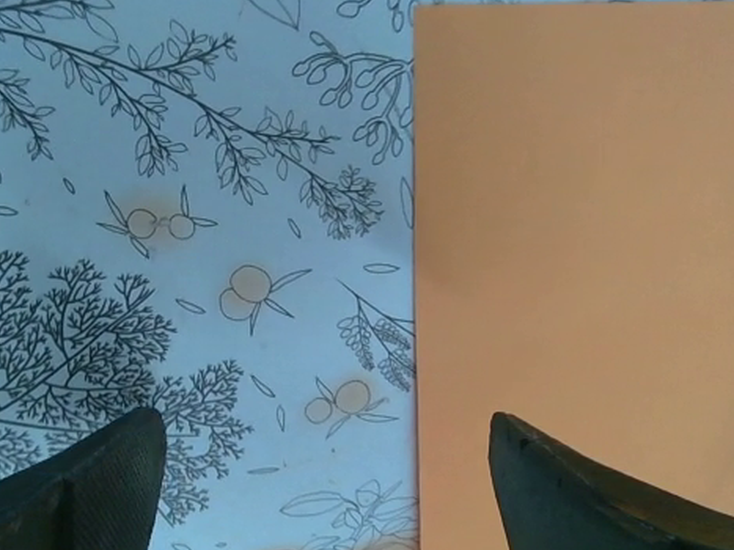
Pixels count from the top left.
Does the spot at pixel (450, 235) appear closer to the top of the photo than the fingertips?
Yes.
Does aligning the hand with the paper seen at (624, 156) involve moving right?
Yes
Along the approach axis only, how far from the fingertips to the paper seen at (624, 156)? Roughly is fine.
It's 3 in.
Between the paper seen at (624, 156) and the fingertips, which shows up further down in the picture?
In the picture, the fingertips appear further down.
